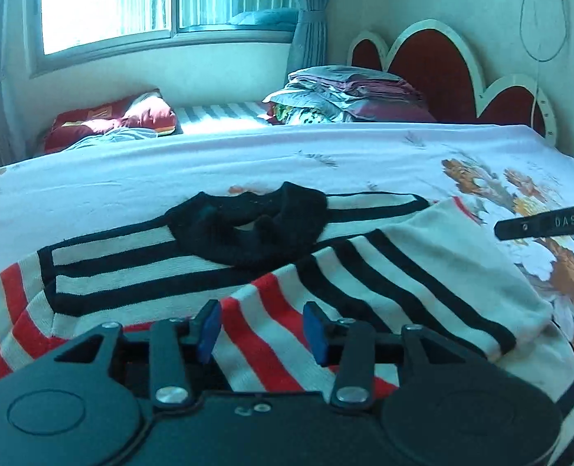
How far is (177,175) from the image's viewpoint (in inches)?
13.70

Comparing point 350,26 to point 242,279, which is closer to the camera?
point 242,279

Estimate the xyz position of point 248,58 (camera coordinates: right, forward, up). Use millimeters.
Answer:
(-217, 1656, 1075)

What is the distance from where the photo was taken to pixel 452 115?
124.8 centimetres

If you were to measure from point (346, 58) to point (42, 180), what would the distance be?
2.046m

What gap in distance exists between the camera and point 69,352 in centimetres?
6.8

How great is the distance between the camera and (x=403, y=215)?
0.312 meters

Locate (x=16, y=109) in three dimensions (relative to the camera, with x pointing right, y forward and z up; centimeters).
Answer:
(-152.4, 111.6, 72.4)

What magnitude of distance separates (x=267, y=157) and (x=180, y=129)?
1.081 meters

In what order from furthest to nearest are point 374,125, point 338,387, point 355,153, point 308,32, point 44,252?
point 308,32 > point 374,125 > point 355,153 > point 44,252 > point 338,387

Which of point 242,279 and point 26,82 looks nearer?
point 242,279

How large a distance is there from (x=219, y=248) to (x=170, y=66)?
1685 millimetres

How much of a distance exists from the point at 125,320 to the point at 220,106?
5.461ft

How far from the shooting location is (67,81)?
123.2 centimetres

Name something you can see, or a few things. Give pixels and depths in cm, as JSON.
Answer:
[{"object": "striped sweater", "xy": [270, 285], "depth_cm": 21.2}]

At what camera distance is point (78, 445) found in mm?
36

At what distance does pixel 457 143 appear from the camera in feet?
1.821

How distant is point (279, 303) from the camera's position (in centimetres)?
20.5
